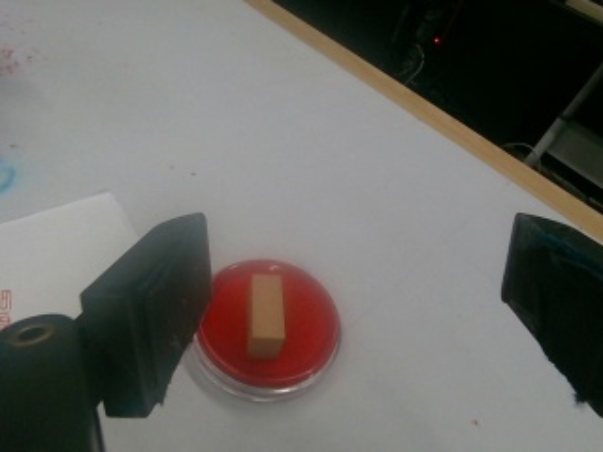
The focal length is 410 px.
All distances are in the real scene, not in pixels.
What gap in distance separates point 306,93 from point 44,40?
0.243 m

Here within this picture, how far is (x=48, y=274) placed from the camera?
221 mm

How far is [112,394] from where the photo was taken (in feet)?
0.222

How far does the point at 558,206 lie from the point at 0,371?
1.577 feet

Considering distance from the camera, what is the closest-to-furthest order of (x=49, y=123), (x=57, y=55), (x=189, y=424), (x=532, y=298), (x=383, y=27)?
1. (x=532, y=298)
2. (x=189, y=424)
3. (x=49, y=123)
4. (x=57, y=55)
5. (x=383, y=27)

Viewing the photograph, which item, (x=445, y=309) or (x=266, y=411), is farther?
(x=445, y=309)

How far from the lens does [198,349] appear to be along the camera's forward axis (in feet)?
0.668

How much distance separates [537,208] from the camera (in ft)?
1.267

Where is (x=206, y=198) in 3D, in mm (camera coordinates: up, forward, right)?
(19, 287, -65)

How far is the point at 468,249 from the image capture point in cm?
31.7

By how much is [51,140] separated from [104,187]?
2.37 inches

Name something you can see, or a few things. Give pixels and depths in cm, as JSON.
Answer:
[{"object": "paper", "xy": [31, 255], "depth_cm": 22.7}, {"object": "block", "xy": [266, 315], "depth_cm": 19.0}]

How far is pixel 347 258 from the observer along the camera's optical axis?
27.9 cm

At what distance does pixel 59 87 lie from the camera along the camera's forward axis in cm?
33.7

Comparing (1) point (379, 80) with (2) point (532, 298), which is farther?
(1) point (379, 80)

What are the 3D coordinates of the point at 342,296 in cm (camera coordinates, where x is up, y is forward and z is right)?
(-4.4, 25.5, 2.6)

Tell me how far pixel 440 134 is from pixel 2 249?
15.47 inches

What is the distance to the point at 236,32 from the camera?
1.618 feet
